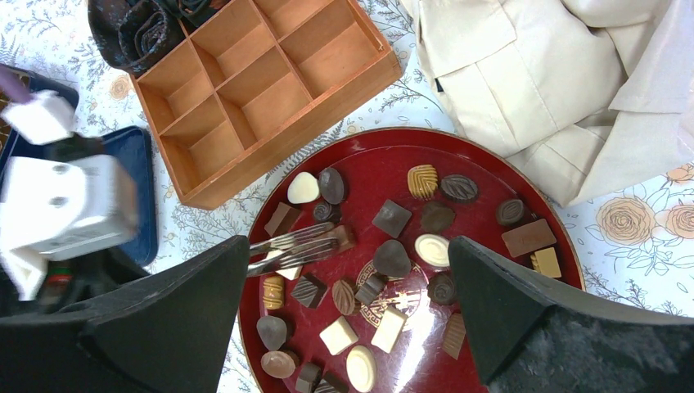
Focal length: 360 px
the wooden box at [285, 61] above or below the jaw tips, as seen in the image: above
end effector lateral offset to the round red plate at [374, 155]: 0.024 m to the right
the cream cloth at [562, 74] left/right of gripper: right
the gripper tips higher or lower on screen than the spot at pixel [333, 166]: lower
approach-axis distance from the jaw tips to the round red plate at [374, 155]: 0.176 m
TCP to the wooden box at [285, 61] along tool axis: 0.255 m
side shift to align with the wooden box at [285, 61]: 0.065 m to the left
